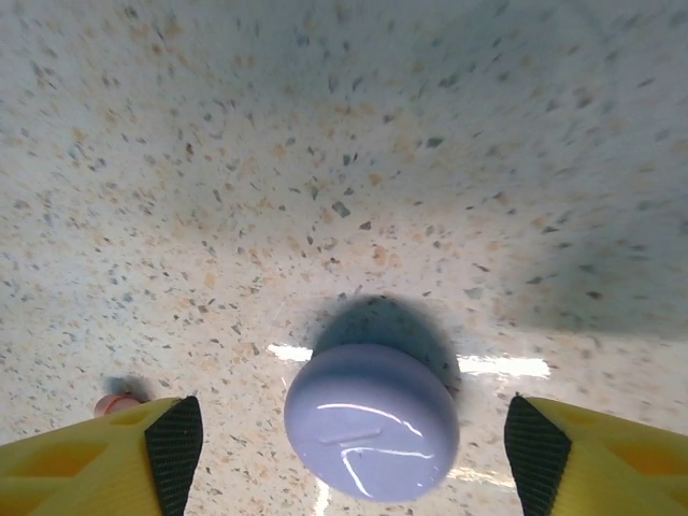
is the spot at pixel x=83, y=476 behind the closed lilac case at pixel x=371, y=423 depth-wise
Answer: no
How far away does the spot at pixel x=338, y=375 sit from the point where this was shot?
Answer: roughly 11.1cm
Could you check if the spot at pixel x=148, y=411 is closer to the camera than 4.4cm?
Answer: no
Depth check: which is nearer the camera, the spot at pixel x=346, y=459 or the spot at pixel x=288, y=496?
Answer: the spot at pixel x=346, y=459
